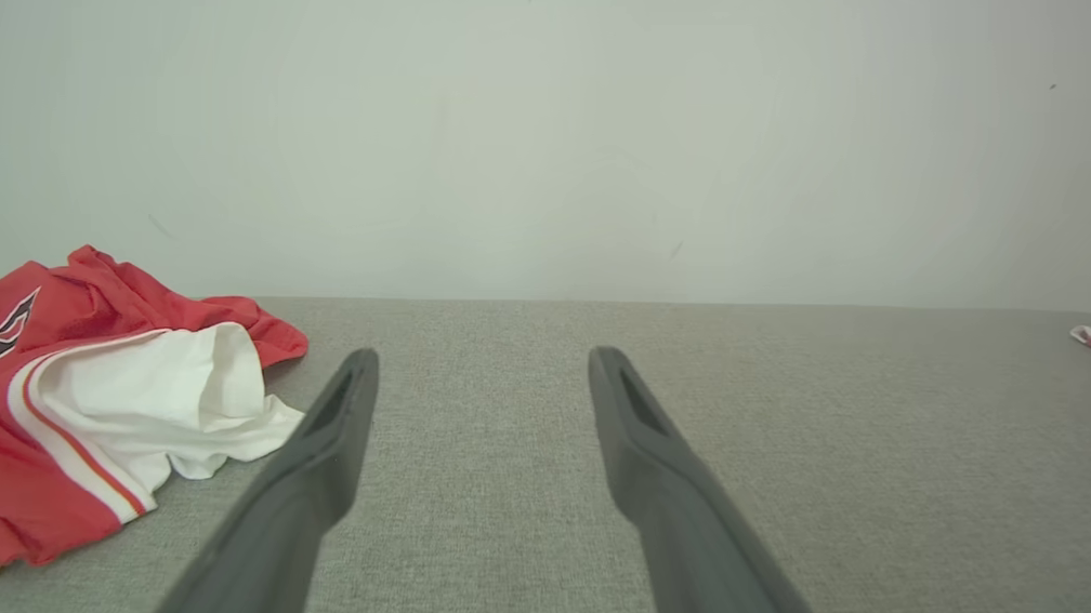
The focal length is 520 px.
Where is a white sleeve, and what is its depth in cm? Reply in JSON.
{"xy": [156, 395], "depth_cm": 23.3}
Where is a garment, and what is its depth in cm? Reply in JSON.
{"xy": [65, 384], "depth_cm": 23.3}
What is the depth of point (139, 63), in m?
0.50
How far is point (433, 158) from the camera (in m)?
0.55
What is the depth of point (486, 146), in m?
0.54
